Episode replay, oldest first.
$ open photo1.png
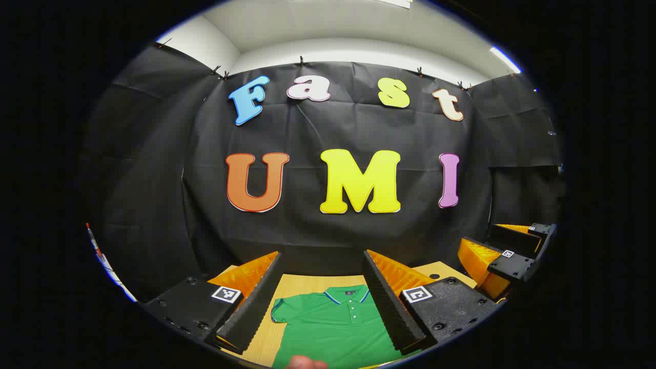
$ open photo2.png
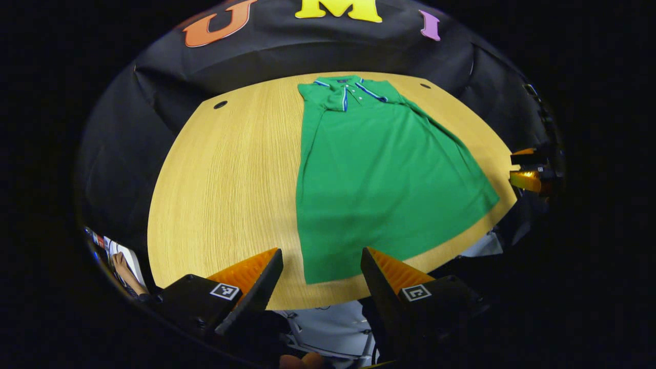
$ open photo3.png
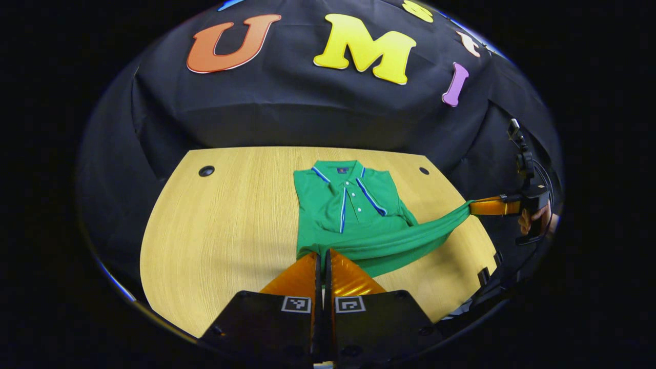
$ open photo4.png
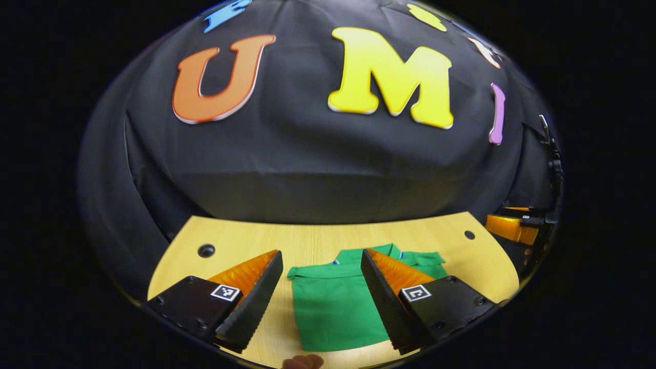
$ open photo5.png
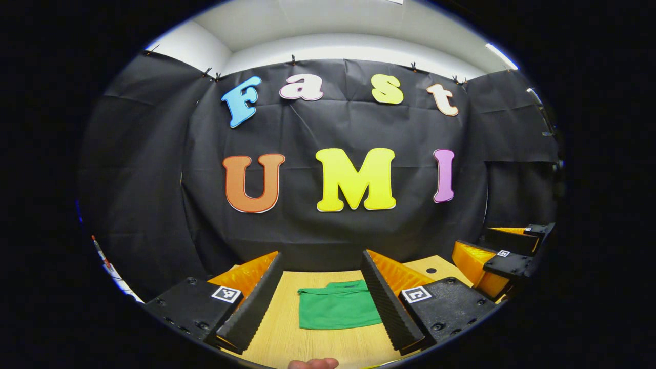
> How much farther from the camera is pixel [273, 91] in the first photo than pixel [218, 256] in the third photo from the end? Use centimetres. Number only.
49.0
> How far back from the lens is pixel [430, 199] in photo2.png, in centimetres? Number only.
20.8
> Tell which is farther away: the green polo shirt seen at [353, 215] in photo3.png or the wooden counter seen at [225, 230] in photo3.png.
green polo shirt
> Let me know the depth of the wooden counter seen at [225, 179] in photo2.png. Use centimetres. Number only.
23.5
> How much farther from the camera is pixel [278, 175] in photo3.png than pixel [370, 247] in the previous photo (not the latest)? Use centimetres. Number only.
7.5
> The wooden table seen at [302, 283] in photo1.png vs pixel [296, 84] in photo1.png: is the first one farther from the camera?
Nope
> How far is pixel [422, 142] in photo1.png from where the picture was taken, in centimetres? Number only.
66.2
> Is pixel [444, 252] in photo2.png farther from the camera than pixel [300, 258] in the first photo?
Nope
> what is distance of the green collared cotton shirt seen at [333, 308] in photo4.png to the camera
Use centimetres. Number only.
22.2
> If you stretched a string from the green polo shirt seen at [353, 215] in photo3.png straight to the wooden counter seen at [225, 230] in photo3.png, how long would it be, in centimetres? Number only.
28.3
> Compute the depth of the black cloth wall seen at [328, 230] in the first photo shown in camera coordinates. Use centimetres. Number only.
63.9
